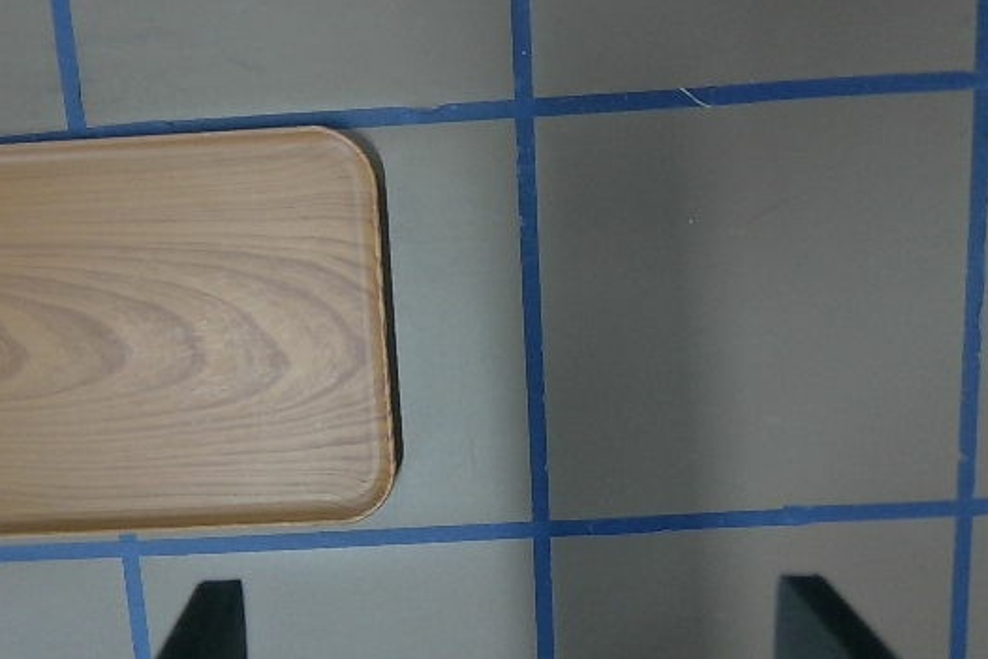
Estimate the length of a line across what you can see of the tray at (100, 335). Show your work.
Actual size ≈ 22.5 cm
Edge pixels: (100, 139), (122, 527)
Size in pixels = √((122 - 100)² + (527 - 139)²) = 389 px
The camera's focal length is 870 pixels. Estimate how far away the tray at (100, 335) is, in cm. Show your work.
Depth = focal length × actual size / size in pixels = 870 × 22.5 / 389 = 50.3 cm
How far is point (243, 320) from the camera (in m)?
0.49
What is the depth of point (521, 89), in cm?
46.7
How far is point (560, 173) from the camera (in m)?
0.47
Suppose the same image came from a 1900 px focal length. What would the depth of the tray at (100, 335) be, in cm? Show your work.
Depth = focal length × actual size / size in pixels = 1900 × 22.5 / 389 = 109.9 cm
